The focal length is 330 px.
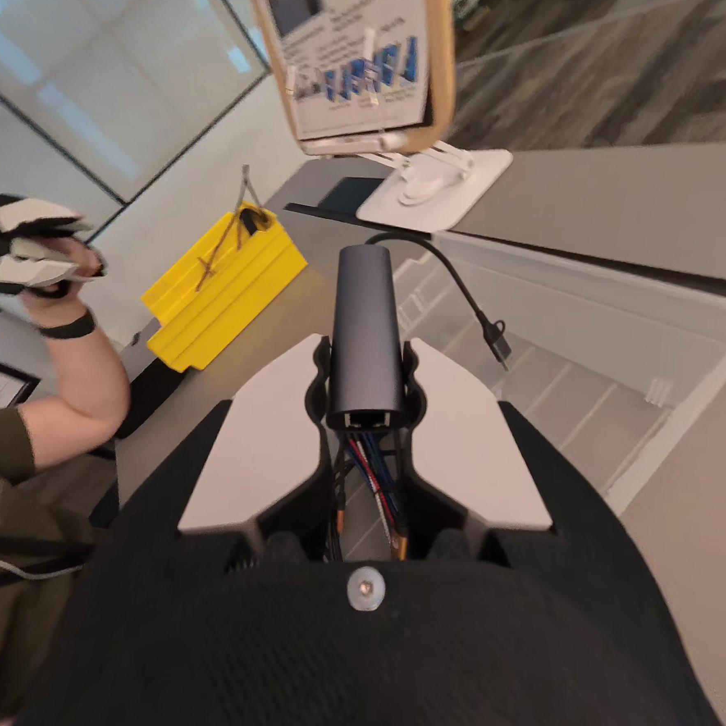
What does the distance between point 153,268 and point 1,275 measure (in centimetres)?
275.2

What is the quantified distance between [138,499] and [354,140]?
0.448m

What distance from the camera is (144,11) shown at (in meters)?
2.143

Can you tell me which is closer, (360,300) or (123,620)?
(123,620)

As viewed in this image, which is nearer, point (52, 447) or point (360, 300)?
point (360, 300)

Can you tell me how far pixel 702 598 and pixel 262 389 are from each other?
0.252 metres

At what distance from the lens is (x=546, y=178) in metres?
0.398

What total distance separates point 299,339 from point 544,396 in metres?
0.334

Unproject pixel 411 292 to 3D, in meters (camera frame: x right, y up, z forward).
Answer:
(0.045, 0.065, 0.297)

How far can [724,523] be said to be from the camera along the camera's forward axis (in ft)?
0.597

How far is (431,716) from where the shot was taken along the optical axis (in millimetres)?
39

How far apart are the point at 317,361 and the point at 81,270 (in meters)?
0.462

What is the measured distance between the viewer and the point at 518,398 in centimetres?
27.7

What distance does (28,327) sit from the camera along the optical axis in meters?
2.262

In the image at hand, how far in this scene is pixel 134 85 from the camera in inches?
88.63

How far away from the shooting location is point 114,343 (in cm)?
268.7

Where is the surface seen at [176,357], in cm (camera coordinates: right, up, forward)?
(-30.2, 1.2, 54.7)

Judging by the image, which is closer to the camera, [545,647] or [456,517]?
[545,647]

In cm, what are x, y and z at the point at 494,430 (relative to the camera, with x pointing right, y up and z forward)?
(3.4, -1.7, 8.4)

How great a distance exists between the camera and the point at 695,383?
189 millimetres

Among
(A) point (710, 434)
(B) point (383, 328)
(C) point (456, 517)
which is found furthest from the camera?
(A) point (710, 434)

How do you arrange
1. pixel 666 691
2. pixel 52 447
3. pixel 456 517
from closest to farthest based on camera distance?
1. pixel 666 691
2. pixel 456 517
3. pixel 52 447

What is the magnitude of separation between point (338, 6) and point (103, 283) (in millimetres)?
2940
